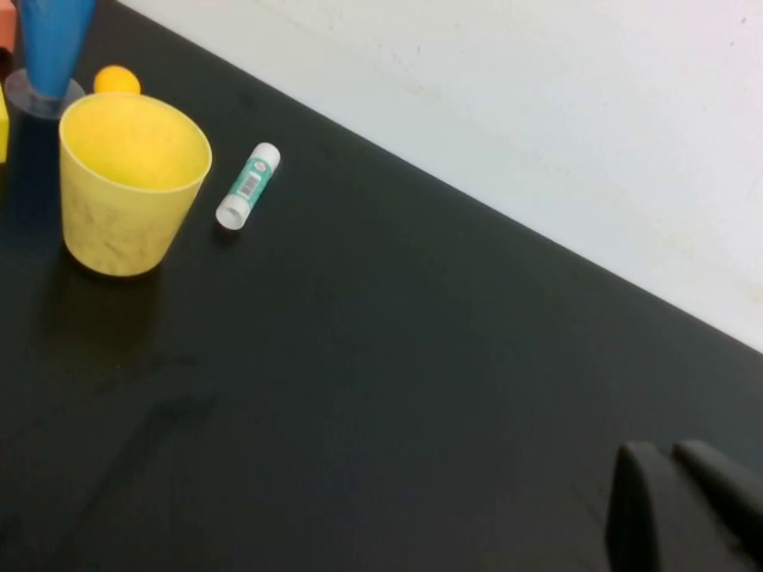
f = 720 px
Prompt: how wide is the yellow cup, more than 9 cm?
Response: nope

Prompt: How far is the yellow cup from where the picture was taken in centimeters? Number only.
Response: 44.0

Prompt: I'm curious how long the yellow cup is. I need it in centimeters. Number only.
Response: 10.6

